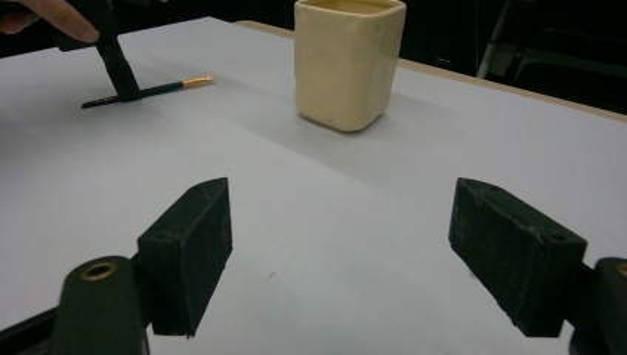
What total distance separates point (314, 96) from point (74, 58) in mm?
389

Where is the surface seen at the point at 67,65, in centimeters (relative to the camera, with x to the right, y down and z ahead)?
(-33.7, -15.3, 43.8)

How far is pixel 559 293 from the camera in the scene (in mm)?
67

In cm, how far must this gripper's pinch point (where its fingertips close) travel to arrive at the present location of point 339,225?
11.8

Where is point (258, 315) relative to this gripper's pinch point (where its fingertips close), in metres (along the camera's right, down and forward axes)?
(-0.039, 0.069, 0.062)

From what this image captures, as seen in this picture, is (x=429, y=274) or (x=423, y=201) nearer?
(x=429, y=274)

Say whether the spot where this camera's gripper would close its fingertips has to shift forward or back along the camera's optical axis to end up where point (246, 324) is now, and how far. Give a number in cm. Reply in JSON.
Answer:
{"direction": "forward", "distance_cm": 5.8}

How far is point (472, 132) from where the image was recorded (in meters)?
0.33

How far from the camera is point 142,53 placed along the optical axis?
1.595 ft

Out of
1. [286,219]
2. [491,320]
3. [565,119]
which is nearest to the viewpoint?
[491,320]

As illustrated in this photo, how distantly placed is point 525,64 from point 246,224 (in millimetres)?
1289

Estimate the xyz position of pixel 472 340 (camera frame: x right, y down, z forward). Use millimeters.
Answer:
(83, 85, 166)

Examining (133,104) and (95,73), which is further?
(95,73)

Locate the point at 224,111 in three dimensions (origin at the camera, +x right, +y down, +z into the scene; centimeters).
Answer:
(-9.7, -7.2, 35.3)

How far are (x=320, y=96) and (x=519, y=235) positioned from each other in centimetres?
25.4

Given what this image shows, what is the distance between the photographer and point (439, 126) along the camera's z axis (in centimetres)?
34.1

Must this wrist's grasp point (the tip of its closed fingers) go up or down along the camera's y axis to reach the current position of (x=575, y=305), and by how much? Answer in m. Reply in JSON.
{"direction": "down", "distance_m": 0.019}

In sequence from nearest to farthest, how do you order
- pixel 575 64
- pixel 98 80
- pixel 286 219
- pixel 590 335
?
pixel 590 335
pixel 286 219
pixel 98 80
pixel 575 64

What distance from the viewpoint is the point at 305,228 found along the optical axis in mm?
224

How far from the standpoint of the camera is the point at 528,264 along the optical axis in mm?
68

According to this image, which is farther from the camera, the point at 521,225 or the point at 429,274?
the point at 429,274

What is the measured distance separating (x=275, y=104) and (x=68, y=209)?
0.22 metres

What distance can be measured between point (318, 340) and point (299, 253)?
0.184ft

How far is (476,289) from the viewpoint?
0.622 feet

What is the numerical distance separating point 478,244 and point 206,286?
71mm

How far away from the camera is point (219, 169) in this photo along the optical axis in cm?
27.2

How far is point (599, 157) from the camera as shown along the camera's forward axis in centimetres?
30.2
